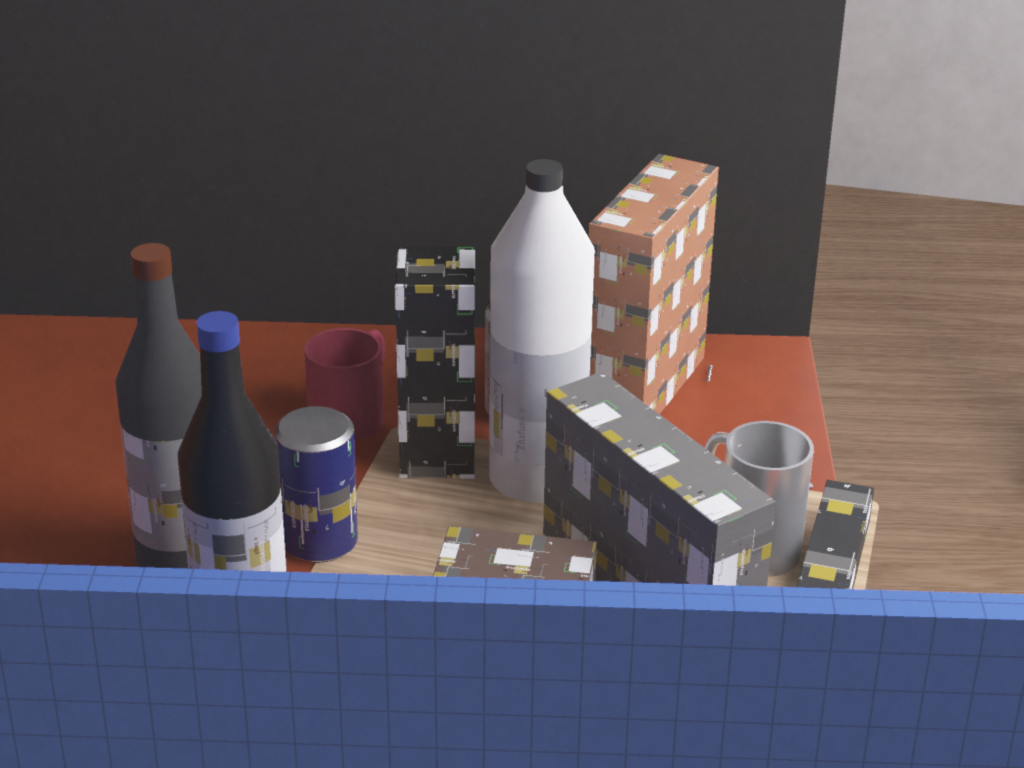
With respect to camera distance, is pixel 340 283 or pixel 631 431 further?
pixel 340 283

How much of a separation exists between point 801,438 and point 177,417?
51.9 cm

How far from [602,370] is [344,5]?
442 mm

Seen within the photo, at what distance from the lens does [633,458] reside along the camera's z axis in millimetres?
1530

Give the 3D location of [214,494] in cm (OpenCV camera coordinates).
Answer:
(-22.2, 8.3, 144.4)

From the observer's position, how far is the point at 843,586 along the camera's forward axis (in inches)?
62.04

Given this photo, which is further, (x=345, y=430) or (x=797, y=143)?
(x=797, y=143)

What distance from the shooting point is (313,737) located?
1.00 meters

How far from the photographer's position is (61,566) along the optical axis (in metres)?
0.97

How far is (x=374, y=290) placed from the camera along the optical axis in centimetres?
205.7

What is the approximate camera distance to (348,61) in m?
1.92

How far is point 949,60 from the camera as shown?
4.05 m

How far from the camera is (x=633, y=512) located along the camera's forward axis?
1.55 metres

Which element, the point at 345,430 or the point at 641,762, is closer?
the point at 641,762

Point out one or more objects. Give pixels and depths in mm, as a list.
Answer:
- bottle (156,411): 1528 mm
- mug (347,376): 1775 mm

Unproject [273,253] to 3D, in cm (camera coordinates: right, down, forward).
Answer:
(-25.1, -13.7, 203.7)

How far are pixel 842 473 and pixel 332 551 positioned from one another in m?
1.82

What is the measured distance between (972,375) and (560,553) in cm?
221.4
